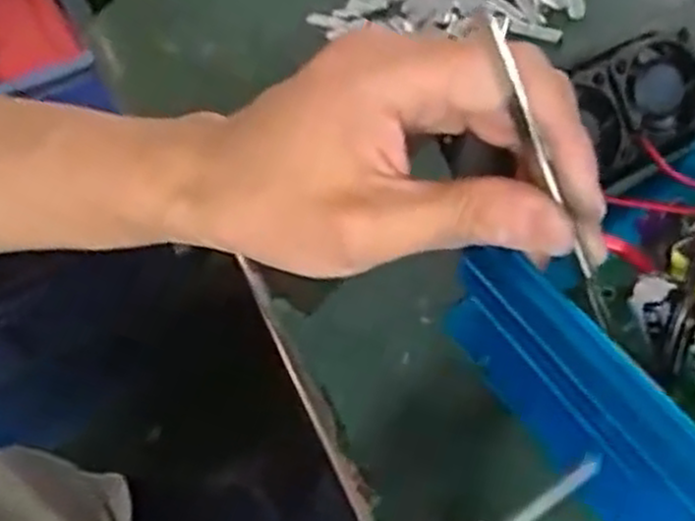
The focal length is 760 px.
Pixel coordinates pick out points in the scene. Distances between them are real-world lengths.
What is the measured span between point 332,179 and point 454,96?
1.71 inches

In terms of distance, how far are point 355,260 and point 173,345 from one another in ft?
2.409

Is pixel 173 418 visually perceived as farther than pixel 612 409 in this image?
Yes

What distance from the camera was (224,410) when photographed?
938 millimetres

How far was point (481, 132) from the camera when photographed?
23.7 centimetres

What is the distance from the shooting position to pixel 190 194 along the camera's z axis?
0.837ft

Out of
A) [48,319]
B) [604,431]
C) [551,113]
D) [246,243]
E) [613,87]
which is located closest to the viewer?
[551,113]

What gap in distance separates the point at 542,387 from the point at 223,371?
2.339ft

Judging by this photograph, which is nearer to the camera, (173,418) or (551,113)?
(551,113)

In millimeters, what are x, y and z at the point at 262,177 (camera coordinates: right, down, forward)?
(-24, -25, 238)

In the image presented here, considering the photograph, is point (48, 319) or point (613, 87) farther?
point (48, 319)

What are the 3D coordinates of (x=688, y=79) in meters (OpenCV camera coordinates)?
(0.136, -0.073, 0.282)

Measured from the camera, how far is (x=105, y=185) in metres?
0.278

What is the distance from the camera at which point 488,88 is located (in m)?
0.202

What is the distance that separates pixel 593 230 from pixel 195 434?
2.644 ft

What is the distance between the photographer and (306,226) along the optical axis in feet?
0.756

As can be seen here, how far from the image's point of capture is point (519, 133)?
0.729 feet

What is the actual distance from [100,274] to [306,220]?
0.735 metres

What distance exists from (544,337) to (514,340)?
0.076ft

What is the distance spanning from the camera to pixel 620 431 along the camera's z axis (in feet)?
0.698

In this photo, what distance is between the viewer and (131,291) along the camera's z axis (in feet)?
3.025

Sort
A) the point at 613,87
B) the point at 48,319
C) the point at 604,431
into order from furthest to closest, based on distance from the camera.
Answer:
1. the point at 48,319
2. the point at 613,87
3. the point at 604,431

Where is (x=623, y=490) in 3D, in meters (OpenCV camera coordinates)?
(0.085, 0.071, 0.225)
